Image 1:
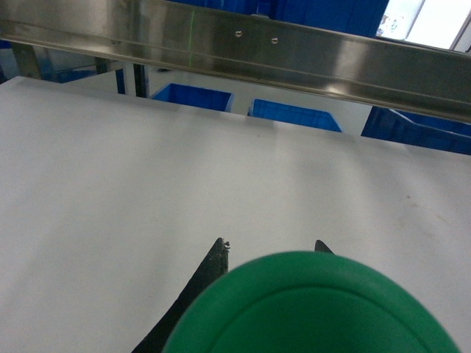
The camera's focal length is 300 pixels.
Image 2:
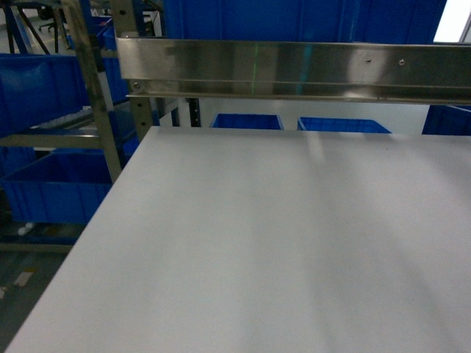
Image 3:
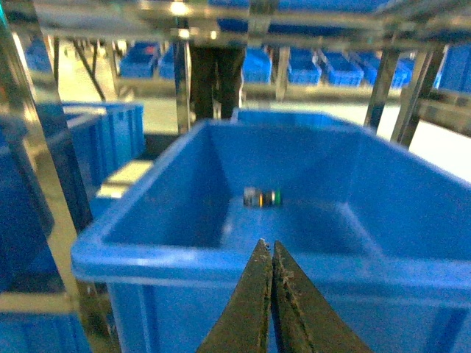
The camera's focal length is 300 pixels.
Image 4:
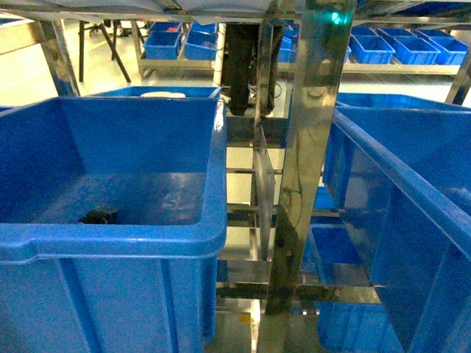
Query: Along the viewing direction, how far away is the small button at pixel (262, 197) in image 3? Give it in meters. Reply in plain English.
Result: The distance between the camera and the small button at pixel (262, 197) in image 3 comes out to 0.623 metres.
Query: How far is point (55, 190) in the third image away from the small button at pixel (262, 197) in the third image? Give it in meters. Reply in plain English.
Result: Point (55, 190) in the third image and the small button at pixel (262, 197) in the third image sit about 0.400 metres from each other.
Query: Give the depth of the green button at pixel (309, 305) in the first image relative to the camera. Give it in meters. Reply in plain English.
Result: The distance from the camera to the green button at pixel (309, 305) in the first image is 0.065 metres.
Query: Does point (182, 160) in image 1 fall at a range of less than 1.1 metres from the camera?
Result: yes
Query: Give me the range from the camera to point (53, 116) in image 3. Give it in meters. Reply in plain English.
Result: The camera is separated from point (53, 116) in image 3 by 0.283 metres.
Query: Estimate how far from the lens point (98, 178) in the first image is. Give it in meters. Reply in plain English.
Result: The depth at point (98, 178) in the first image is 0.397 metres.
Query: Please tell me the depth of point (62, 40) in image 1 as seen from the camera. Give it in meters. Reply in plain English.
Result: In camera coordinates, point (62, 40) in image 1 has a depth of 0.495 metres.
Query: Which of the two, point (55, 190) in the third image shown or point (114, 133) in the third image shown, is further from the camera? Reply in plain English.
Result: Seen from the camera, of point (55, 190) in the third image shown and point (114, 133) in the third image shown the further one is point (114, 133) in the third image shown.
